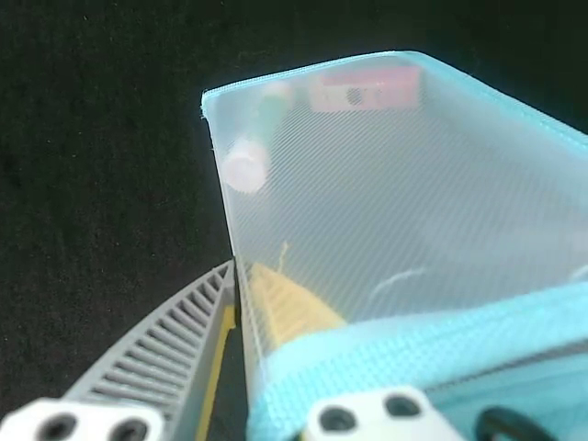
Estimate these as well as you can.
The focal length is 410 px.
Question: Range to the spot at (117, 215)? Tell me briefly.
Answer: Roughly 25.8 cm from the viewpoint.

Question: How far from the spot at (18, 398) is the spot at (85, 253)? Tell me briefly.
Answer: Close to 11.3 cm.

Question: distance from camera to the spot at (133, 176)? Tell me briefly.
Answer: It's 25.5 cm away.

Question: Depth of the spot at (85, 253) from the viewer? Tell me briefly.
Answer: I'd say 26.1 cm.

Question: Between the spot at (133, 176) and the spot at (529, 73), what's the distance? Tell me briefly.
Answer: 25.1 cm or so.

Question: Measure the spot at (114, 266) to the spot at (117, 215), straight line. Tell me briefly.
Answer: Around 3.3 cm.

